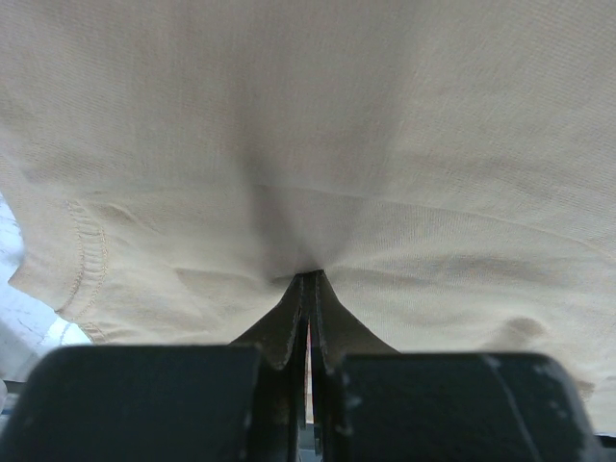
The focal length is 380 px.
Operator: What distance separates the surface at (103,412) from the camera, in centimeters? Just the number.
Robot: 3.1
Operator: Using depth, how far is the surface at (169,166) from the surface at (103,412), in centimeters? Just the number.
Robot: 9.2
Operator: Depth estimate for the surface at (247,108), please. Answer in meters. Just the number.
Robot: 0.096
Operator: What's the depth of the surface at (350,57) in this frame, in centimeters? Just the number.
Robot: 8.4
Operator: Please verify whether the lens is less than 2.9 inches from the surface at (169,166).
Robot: No.
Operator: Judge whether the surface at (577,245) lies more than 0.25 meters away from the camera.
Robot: No.
